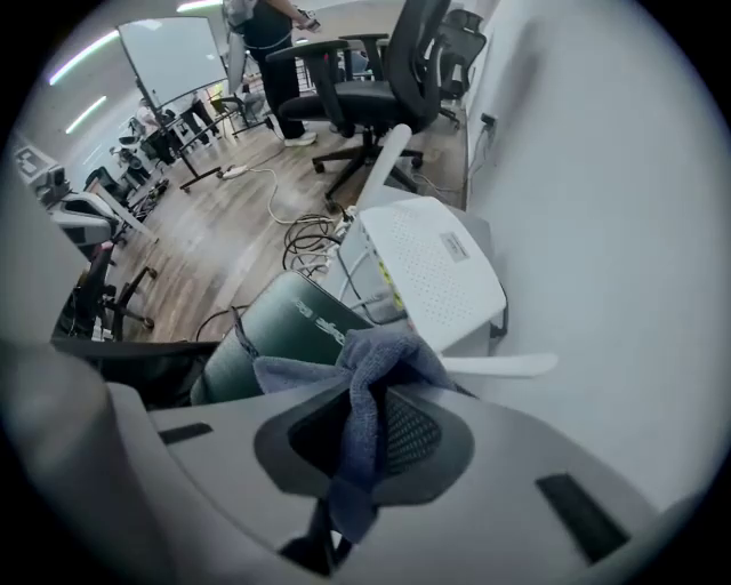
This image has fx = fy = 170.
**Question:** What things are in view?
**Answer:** A white router, a blue-grey cloth, a dark green object, tangled cables, office chairs, a whiteboard and some people.

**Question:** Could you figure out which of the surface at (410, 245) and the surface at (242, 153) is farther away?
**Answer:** The surface at (242, 153)

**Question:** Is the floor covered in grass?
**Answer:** No, it looks like wood.

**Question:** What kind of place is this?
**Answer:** An office or workroom with a wood-look floor

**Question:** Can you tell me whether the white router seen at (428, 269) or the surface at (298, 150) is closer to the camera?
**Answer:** The white router seen at (428, 269)

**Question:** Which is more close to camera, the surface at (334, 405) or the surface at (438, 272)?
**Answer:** The surface at (334, 405)

